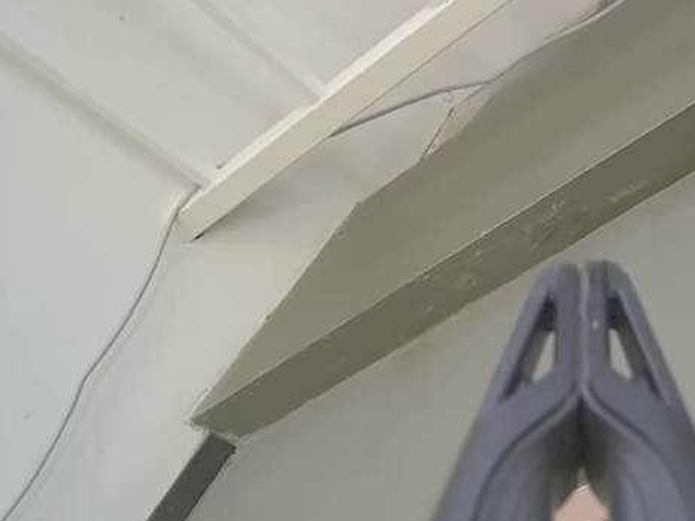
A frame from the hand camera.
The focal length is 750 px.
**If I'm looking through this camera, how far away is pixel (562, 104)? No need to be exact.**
84 cm

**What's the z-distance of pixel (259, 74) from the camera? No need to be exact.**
101 cm

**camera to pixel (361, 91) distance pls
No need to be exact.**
85 cm

